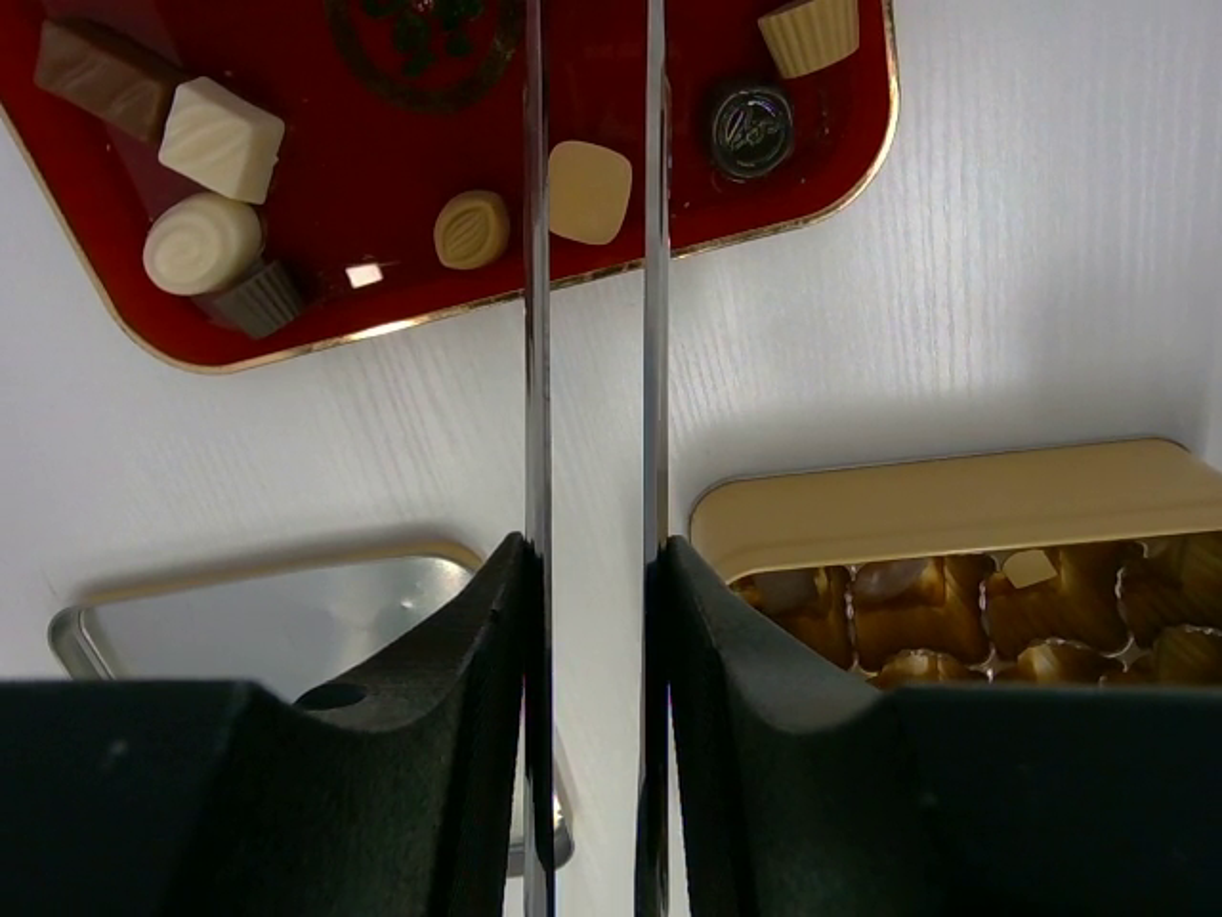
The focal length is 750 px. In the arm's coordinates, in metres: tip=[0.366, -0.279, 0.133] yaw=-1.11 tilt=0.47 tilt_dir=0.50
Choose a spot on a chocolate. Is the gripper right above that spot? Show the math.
Chocolate: pixel (96, 67)
Going straight down, the gripper lands at: (606, 380)
Offset right in the image ≈ -0.138 m
Offset up in the image ≈ 0.094 m
Image right, in the arm's axes = (cos(yaw), sin(yaw)) = (cos(-1.11), sin(-1.11)) = (0.445, -0.896)
Image up, in the arm's axes = (-sin(yaw), cos(yaw)) = (0.896, 0.445)
Move = offset right × image right + offset up × image up = -0.138 × (0.445, -0.896) + 0.094 × (0.896, 0.445) = (0.023, 0.165) m
Target = tip + move = (0.366, -0.279) + (0.023, 0.165) = (0.389, -0.114) m
Distance to move = √(0.023² + 0.165²) = 0.167 m
Lined up (within 0.02 m)? 0.167 ≥ 0.02, so no
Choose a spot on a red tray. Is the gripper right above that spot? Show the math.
Red tray: pixel (367, 172)
Going straight down, the gripper lands at: (606, 380)
Offset right in the image ≈ -0.073 m
Offset up in the image ≈ 0.066 m
Image right, in the arm's axes = (cos(yaw), sin(yaw)) = (cos(-1.11), sin(-1.11)) = (0.445, -0.896)
Image up, in the arm's axes = (-sin(yaw), cos(yaw)) = (0.896, 0.445)
Move = offset right × image right + offset up × image up = -0.073 × (0.445, -0.896) + 0.066 × (0.896, 0.445) = (0.027, 0.095) m
Target = tip + move = (0.366, -0.279) + (0.027, 0.095) = (0.393, -0.184) m
Distance to move = √(0.027² + 0.095²) = 0.099 m
Lined up (within 0.02 m)? 0.099 ≥ 0.02, so no
